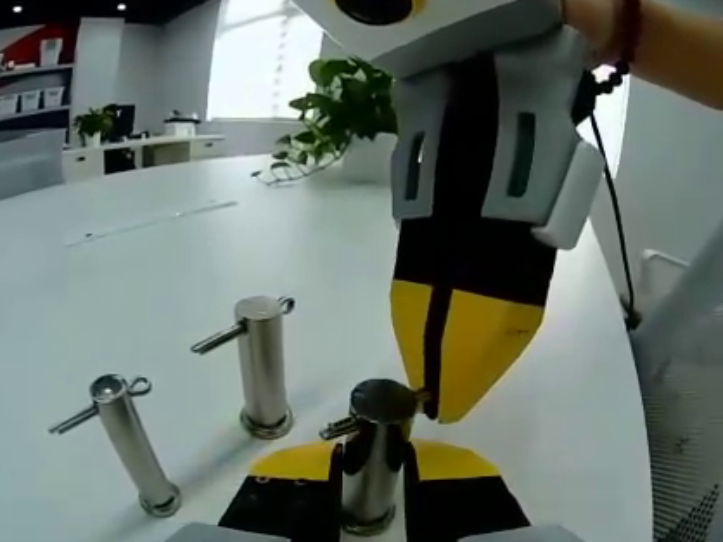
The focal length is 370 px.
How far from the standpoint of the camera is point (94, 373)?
17.0 cm

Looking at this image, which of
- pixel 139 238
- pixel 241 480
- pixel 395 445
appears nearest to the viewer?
pixel 395 445

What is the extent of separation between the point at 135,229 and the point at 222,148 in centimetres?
319.9

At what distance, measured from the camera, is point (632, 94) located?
5.481ft

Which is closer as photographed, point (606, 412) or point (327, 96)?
point (606, 412)

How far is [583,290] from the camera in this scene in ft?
1.258

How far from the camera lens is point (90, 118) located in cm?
233.6

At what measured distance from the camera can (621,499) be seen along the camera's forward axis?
0.395 ft

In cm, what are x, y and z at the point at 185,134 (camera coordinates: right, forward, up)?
(-179.3, 325.6, 140.6)

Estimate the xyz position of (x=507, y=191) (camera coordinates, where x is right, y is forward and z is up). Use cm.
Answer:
(4.2, 9.8, 2.3)

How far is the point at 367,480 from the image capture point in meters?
0.103

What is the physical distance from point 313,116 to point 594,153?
81.9cm

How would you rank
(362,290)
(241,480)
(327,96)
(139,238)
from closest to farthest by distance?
(241,480)
(362,290)
(139,238)
(327,96)

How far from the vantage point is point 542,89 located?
8.9cm

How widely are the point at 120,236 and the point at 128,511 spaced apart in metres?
0.381

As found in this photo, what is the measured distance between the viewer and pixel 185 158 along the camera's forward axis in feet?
9.654

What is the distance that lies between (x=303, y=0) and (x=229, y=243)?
335 mm

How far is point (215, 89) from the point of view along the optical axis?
372.7cm

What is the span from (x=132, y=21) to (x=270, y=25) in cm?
277.4

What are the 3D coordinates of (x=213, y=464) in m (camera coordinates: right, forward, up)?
(-0.066, 0.136, -0.085)

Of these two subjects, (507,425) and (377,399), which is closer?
(377,399)

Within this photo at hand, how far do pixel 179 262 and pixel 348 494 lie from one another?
0.299m

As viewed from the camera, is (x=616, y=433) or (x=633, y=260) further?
(x=633, y=260)
